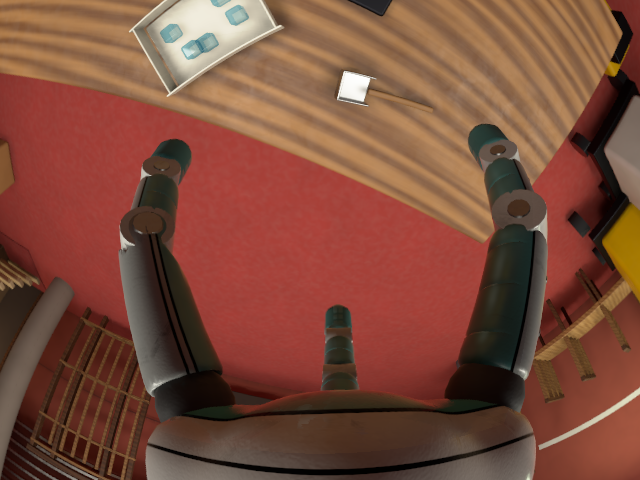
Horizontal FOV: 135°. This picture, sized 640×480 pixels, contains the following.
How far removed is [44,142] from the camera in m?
1.131

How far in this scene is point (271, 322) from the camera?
2279 mm

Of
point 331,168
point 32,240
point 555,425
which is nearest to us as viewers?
point 331,168

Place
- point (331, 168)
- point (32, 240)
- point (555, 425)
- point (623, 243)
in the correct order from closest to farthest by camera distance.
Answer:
point (331, 168) → point (623, 243) → point (32, 240) → point (555, 425)

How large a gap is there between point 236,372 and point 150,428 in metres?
1.364

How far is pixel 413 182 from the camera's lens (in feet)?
1.850

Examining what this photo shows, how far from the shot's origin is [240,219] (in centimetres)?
158.4

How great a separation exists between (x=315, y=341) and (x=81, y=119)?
2617mm

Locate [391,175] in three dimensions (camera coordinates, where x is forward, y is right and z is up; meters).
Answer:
(0.555, 0.152, 0.137)

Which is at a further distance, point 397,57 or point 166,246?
point 397,57

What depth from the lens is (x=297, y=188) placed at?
4.764 ft

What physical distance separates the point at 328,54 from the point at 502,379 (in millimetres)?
506

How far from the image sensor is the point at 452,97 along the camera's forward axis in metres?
0.438

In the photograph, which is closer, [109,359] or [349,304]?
[349,304]

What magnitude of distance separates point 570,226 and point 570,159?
2.201 ft

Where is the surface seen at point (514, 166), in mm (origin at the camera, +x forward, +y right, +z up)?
(74, 66, 25)

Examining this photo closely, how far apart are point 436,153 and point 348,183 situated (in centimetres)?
92.5

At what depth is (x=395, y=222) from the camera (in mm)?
1588

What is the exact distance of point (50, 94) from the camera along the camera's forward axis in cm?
93.5

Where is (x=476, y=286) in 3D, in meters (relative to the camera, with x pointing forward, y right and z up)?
(1.983, 1.300, -0.386)

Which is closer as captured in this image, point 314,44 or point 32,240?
point 314,44

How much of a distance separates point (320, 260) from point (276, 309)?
66.6 cm

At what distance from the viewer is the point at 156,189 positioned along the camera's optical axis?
7.9 centimetres
